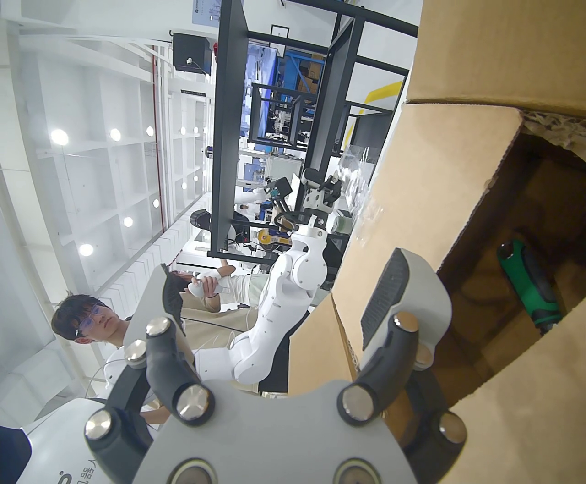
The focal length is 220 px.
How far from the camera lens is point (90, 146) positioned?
3.742m

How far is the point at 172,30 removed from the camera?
2.630 meters

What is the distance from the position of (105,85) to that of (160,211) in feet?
9.359

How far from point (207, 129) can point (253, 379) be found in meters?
6.358

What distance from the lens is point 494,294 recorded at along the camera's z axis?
23.6 centimetres

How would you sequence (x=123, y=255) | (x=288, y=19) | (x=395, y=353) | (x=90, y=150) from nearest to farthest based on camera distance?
(x=395, y=353)
(x=288, y=19)
(x=90, y=150)
(x=123, y=255)

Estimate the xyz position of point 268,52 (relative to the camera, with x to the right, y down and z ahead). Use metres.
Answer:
(-0.233, -2.314, 2.579)

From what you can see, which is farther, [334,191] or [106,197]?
[106,197]

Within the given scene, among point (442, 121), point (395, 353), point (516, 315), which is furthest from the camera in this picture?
point (516, 315)

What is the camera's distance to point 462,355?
0.251 metres

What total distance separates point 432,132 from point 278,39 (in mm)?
867

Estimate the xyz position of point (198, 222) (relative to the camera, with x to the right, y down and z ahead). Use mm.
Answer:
(-670, -149, 1664)

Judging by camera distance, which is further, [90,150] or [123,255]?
[123,255]

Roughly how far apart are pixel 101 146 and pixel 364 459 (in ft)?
18.239

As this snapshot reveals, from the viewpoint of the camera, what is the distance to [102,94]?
12.296 ft

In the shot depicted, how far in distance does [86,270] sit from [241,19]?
5.003 meters

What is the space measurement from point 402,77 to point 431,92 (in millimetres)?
1951

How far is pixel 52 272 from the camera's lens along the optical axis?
3.030 metres

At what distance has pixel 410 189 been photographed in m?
0.176

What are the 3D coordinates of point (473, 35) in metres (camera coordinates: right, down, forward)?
(0.101, -0.113, 0.105)

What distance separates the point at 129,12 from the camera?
247.7 centimetres

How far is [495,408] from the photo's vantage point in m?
0.091

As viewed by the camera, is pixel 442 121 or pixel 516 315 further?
pixel 516 315
